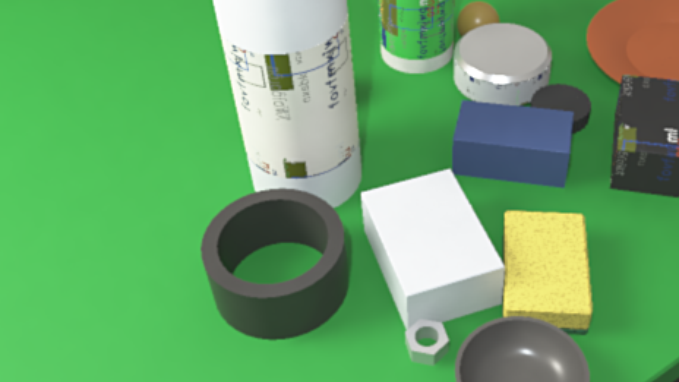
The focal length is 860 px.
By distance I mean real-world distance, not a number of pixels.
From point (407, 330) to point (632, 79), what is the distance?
0.935ft

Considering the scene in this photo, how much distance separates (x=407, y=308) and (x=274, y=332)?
9.3 cm

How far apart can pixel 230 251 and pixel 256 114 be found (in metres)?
0.100

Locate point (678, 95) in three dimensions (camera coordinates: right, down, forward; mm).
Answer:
(270, -76, 665)

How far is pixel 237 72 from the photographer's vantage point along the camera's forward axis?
0.589 m

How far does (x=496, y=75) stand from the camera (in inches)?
28.17

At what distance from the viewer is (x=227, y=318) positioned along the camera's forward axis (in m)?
0.598

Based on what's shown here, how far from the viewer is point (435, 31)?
75.1cm

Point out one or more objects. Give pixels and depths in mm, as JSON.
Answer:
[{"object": "sponge", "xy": [548, 270], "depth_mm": 579}, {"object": "nut", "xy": [432, 332], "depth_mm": 576}, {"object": "ball", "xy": [476, 16], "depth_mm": 775}]

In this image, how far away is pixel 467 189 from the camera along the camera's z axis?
2.214 feet

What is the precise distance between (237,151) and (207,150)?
1.04 inches

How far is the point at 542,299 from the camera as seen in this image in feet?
1.846

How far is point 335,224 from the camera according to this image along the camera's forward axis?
596 millimetres

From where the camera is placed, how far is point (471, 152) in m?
0.664

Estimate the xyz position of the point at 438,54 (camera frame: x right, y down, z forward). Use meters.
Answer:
(0.090, -0.123, 0.772)
